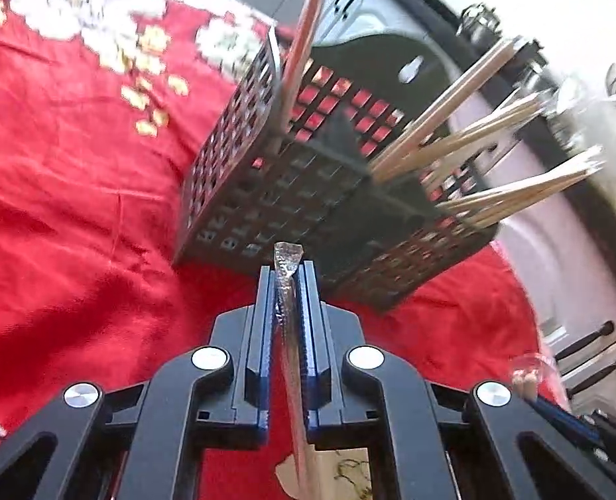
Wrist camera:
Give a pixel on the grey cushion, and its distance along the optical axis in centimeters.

can't see any grey cushion

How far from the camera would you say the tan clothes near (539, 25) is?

not in the image

